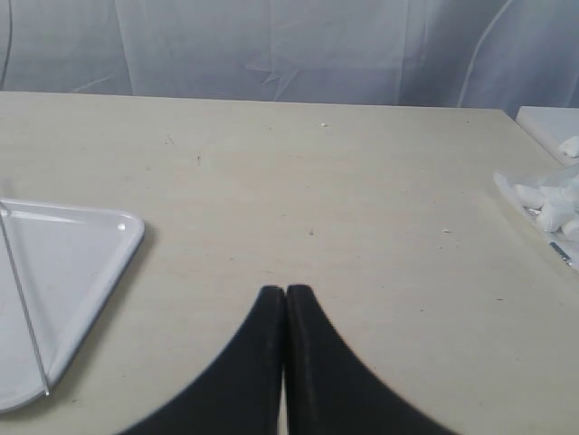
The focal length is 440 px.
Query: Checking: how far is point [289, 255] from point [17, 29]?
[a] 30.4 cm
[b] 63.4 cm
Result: [b] 63.4 cm
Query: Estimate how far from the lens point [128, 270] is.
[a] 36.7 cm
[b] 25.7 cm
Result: [a] 36.7 cm
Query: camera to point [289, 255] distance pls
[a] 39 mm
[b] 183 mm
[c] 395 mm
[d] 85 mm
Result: [c] 395 mm
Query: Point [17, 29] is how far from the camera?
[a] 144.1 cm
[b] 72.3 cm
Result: [b] 72.3 cm
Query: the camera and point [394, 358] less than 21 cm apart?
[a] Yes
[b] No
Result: [b] No
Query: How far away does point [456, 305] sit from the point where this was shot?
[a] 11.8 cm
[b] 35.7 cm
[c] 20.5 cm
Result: [b] 35.7 cm
